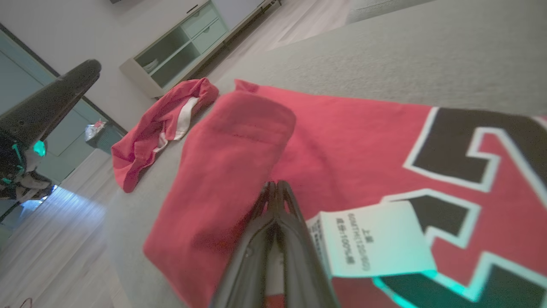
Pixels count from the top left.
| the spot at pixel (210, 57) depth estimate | 2.44 m |
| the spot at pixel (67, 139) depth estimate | 2.13 m |
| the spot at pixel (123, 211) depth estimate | 0.32 m |
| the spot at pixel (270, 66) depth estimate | 0.35 m |
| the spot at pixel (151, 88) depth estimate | 1.89 m |
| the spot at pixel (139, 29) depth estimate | 1.91 m |
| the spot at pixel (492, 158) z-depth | 0.08 m |
